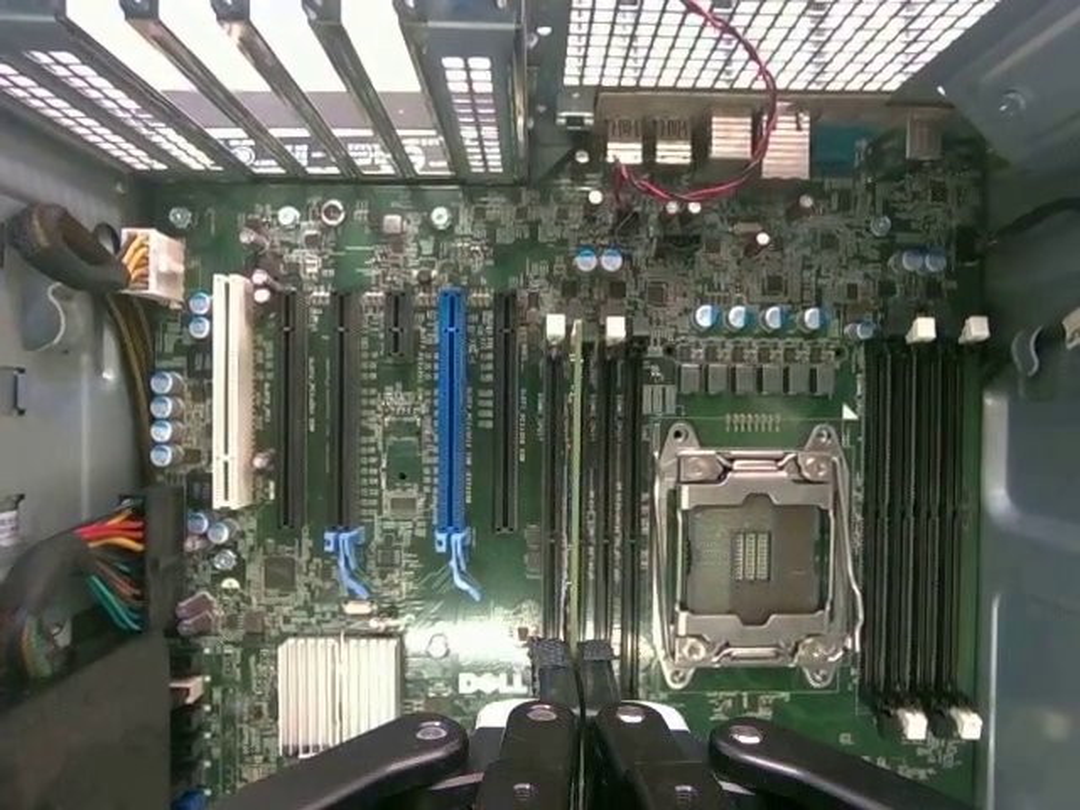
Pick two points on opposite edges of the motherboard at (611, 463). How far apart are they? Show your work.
Physical span ≈ 31.7 cm
Edge pixels: (154, 461), (977, 466)
Span in the image = √((977 - 154)² + (466 - 461)²) = 823 px
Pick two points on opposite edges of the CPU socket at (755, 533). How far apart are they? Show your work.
Physical span ≈ 8.3 cm
Edge pixels: (755, 450), (757, 666)
Span in the image = √((757 - 755)² + (666 - 450)²) = 216 px
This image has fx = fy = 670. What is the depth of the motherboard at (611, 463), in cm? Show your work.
Distance = focal length · physical span / span in the image = 670 · 31.7 / 823 = 25.8 cm
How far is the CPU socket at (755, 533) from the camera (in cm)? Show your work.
Distance = focal length · physical span / span in the image = 670 · 8.3 / 216 = 25.7 cm
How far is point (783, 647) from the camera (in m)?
0.254
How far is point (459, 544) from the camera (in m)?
0.245
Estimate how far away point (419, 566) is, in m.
0.257
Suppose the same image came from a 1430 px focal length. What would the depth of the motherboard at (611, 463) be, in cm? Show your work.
Distance = focal length · physical span / span in the image = 1430 · 31.7 / 823 = 55.1 cm
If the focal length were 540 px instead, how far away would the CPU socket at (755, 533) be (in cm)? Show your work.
Distance = focal length · physical span / span in the image = 540 · 8.3 / 216 = 20.8 cm
